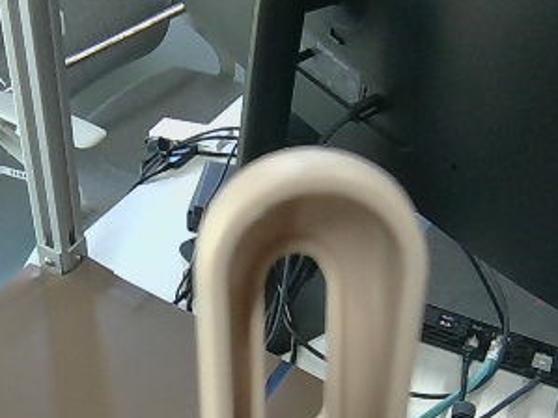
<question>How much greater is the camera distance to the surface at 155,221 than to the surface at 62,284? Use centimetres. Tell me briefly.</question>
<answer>About 14.5 centimeters further away.</answer>
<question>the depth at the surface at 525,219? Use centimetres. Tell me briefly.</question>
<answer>About 62.6 centimeters.</answer>
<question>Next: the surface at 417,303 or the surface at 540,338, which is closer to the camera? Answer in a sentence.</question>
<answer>I'd say the surface at 417,303.</answer>
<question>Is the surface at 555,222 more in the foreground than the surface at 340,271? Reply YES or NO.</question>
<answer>NO</answer>
